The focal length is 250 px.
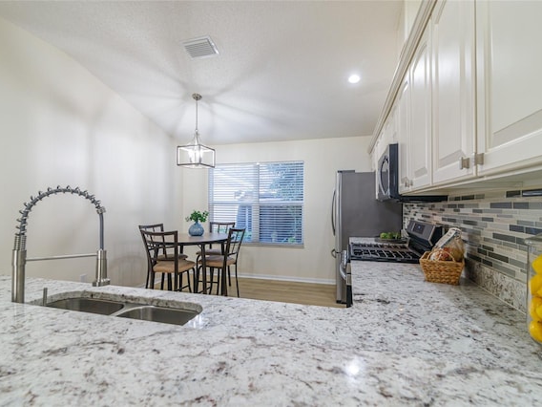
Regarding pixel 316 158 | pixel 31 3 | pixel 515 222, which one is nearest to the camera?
pixel 515 222

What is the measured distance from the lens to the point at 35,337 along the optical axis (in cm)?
66

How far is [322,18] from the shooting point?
211cm

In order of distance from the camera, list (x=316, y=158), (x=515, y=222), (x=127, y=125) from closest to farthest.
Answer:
1. (x=515, y=222)
2. (x=127, y=125)
3. (x=316, y=158)

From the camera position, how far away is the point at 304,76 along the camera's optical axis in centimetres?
278

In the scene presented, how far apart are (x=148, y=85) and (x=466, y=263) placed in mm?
3597

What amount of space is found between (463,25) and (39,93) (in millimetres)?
3336

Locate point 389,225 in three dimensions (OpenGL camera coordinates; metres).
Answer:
(1.42, -0.27, -3.04)

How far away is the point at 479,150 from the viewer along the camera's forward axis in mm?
807

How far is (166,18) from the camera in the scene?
7.22 ft

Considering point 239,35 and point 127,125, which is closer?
point 239,35

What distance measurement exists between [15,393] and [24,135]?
9.10 ft

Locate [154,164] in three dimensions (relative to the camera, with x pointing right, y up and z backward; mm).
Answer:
(-1877, 623, -4083)

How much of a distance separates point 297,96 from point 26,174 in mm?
2888

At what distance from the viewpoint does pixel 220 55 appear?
2.57m

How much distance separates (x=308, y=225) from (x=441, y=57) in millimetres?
3286

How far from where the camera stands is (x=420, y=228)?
203 cm

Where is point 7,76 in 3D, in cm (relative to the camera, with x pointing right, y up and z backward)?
(-227, 109, -219)

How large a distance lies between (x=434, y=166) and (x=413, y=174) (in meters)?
0.36

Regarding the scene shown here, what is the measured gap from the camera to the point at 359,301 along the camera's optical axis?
1053mm

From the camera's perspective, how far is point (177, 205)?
15.4ft

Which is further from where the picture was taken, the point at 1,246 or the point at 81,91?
the point at 81,91

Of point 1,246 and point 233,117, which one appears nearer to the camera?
point 1,246
